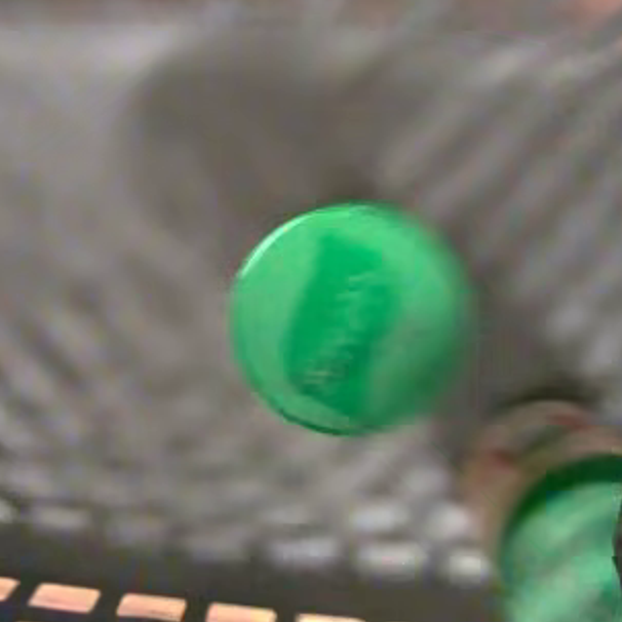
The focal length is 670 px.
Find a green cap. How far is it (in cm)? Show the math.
Position in the image: (350, 302)
Edge pixels: (350, 204), (350, 434)
Size in pixels = 434 − 204 = 230 px
Actual size ≈ 6.7 cm
Depth = focal length × actual size ÷ size in pixels = 670 × 6.7 ÷ 230 = 19.5 cm
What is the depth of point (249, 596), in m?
0.287
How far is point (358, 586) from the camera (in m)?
0.285
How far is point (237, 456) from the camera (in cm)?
28.7
